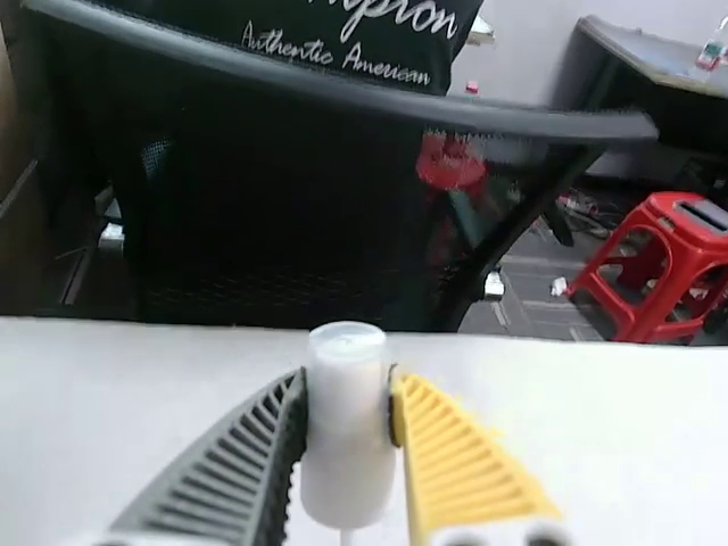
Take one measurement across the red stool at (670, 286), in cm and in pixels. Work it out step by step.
Actual size ~ 40.1 cm
Opposite edges: (616, 228), (703, 321)
Size in pixels = sqrt((703 - 616)**2 + (321 - 228)**2) = 127 px
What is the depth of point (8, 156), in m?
1.31
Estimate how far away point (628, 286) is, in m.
1.73
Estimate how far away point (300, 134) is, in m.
0.49
